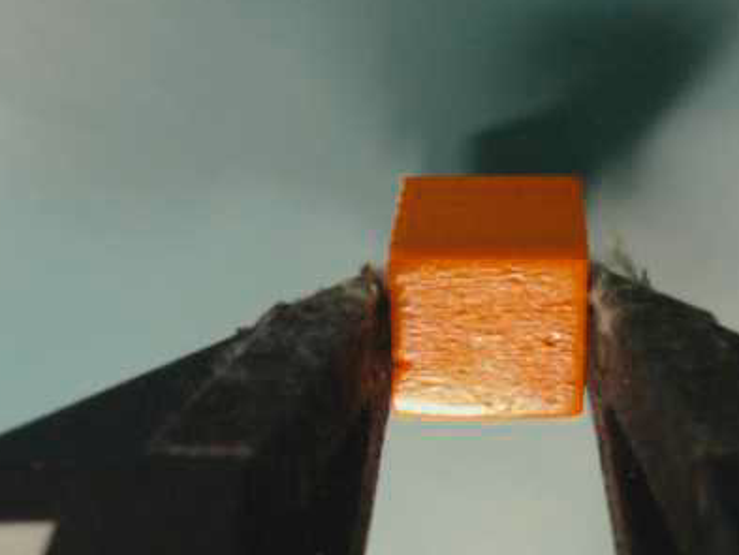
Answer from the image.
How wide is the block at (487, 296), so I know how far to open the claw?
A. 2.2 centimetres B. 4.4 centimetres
A
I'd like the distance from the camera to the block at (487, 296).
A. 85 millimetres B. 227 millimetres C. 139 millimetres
C
